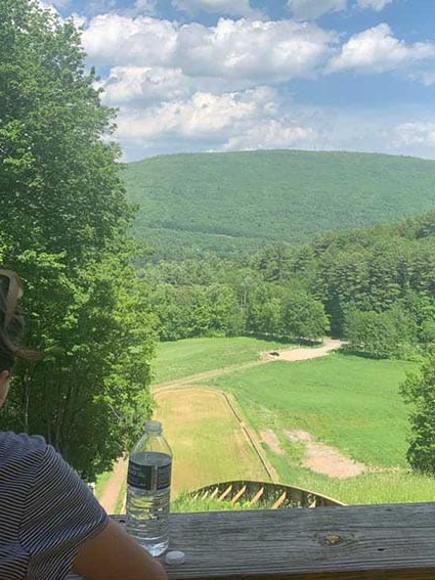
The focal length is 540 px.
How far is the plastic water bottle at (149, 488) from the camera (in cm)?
66.1
